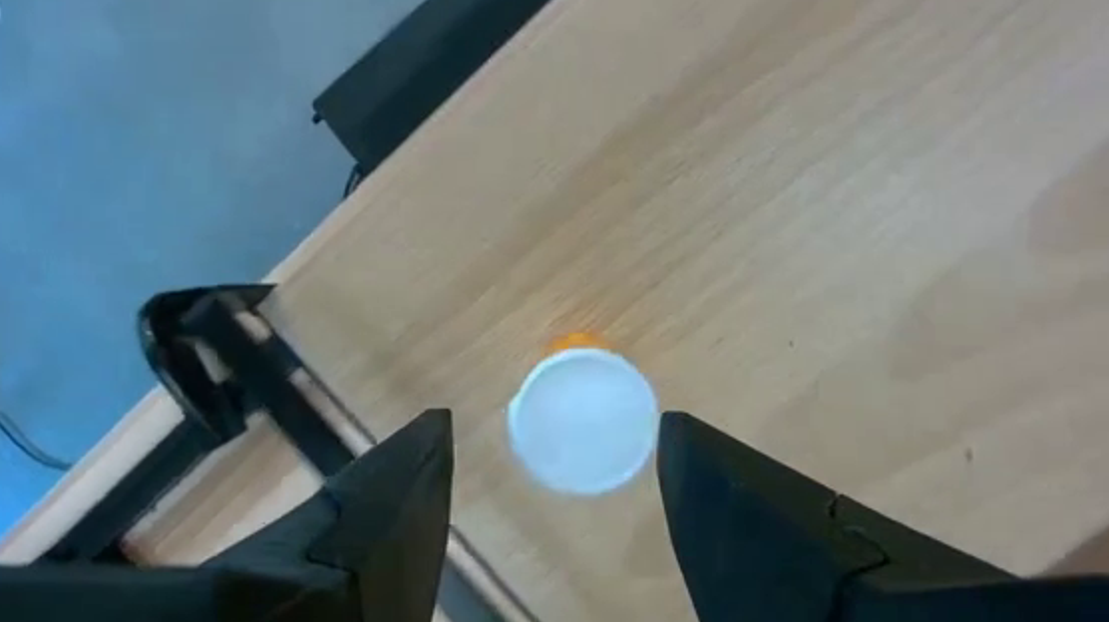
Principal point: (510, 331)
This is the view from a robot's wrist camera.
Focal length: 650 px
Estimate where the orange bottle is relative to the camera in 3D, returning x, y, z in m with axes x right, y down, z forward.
(0.013, 0.017, 0.117)
